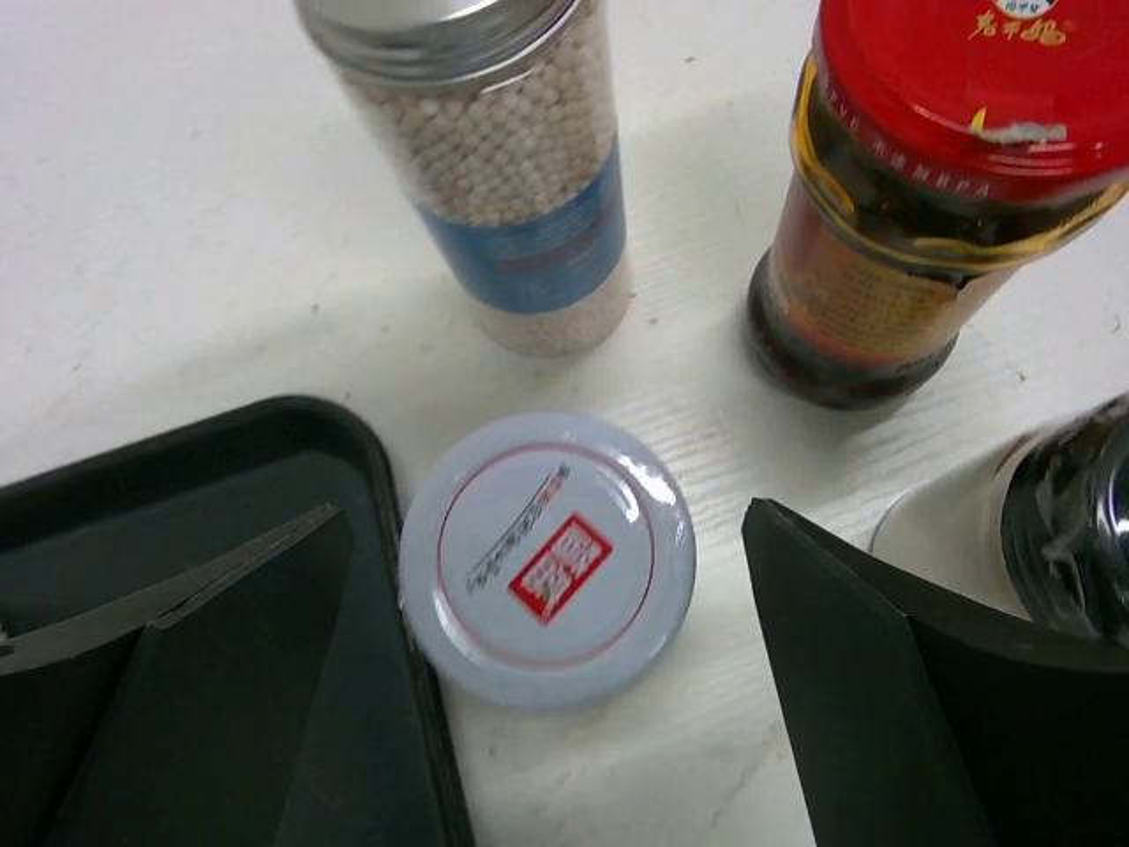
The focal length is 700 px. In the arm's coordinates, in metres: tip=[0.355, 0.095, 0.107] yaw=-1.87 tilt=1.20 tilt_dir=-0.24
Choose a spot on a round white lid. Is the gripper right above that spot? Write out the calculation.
Round white lid: at (549, 556)
Going straight down, the gripper lands at: (544, 519)
Gap right in the image ≈ 0.002 m
Gap up in the image ≈ -0.009 m
Image right, in the arm's axes = (cos(yaw), sin(yaw)) = (cos(-1.87), sin(-1.87)) = (-0.295, -0.956)
Image up, in the arm's axes = (-sin(yaw), cos(yaw)) = (0.956, -0.295)
Move = gap right * image right + gap up * image up = 0.002 * (-0.295, -0.956) + (-0.009) * (0.956, -0.295) = (-0.009, 0.001) m
Goal = tip + move = (0.355, 0.095) + (-0.009, 0.001) = (0.346, 0.096) m
Distance to move = sqrt((-0.009)^2 + 0.001^2) = 0.009 m
Lined up (within 0.02 m)? 0.009 < 0.02, so yes
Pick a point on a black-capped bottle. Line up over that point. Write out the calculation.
Black-capped bottle: at (1059, 512)
Going straight down, the gripper lands at: (544, 519)
Gap right in the image ≈ 0.094 m
Gap up in the image ≈ -0.007 m
Image right, in the arm's axes = (cos(yaw), sin(yaw)) = (cos(-1.87), sin(-1.87)) = (-0.295, -0.956)
Image up, in the arm's axes = (-sin(yaw), cos(yaw)) = (0.956, -0.295)
Move = gap right * image right + gap up * image up = 0.094 * (-0.295, -0.956) + (-0.007) * (0.956, -0.295) = (-0.034, -0.088) m
Goal = tip + move = (0.355, 0.095) + (-0.034, -0.088) = (0.321, 0.007) m
Distance to move = sqrt((-0.034)^2 + (-0.088)^2) = 0.094 m
Already lined up (within 0.02 m)? 0.094 >= 0.02, so no
